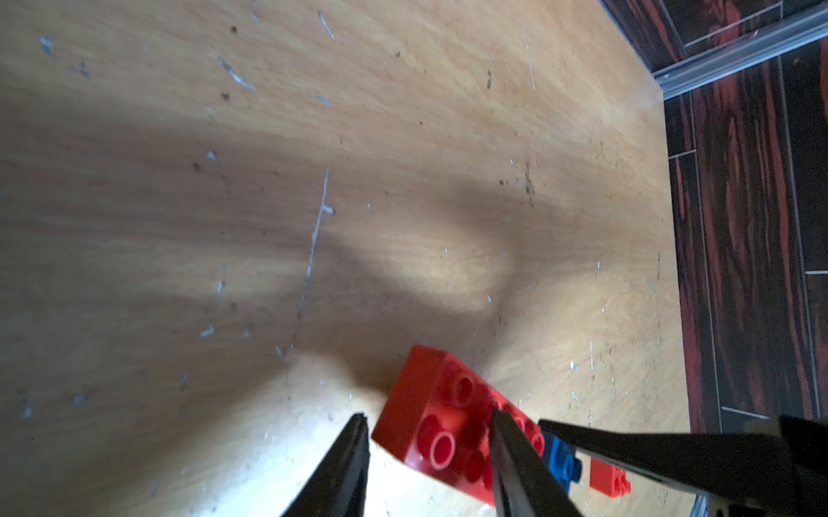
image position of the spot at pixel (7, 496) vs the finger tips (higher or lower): lower
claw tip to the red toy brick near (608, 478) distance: 26.4 cm
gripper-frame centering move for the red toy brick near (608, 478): 16.3 cm right, 18.9 cm down
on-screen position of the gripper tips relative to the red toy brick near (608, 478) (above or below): above
